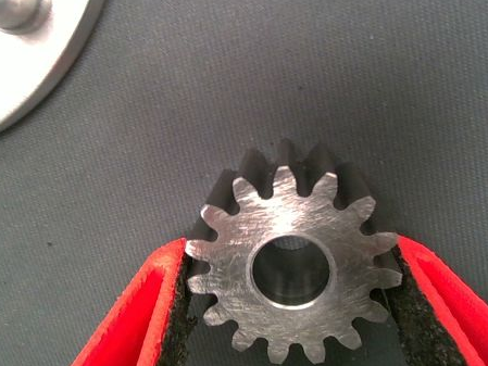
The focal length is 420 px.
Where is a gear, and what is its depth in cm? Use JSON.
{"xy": [295, 273], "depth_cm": 8.9}
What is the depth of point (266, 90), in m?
0.097
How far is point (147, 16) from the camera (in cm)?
9.5
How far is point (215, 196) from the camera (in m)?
0.084
